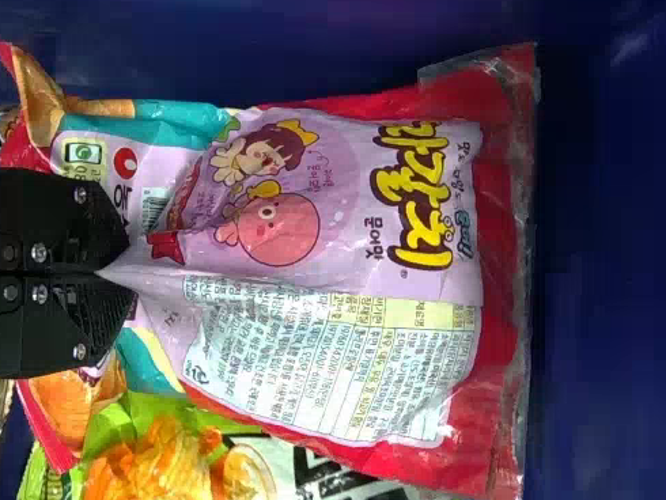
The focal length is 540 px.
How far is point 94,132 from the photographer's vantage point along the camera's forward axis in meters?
0.19

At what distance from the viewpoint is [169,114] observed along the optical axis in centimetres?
20.3

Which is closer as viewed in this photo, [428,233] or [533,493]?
[428,233]

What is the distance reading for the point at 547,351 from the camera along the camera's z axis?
0.766 feet

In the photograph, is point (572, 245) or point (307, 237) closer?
point (307, 237)

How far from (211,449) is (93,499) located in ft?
0.18

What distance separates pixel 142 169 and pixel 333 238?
8.2 cm

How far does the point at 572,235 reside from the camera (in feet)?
0.72

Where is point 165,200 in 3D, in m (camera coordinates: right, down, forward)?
(-0.061, -0.018, 0.194)

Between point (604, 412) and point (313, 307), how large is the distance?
0.409 feet

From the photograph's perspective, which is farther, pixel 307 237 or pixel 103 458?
pixel 103 458

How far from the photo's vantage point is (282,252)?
6.18 inches

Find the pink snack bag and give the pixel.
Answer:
(333, 219)

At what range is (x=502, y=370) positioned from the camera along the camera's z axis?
0.592 ft

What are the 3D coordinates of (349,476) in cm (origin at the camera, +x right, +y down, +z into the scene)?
(0.8, 10.2, 23.6)

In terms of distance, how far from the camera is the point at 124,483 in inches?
8.90

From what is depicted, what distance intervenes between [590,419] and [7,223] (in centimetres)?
20.7

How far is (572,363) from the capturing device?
216mm
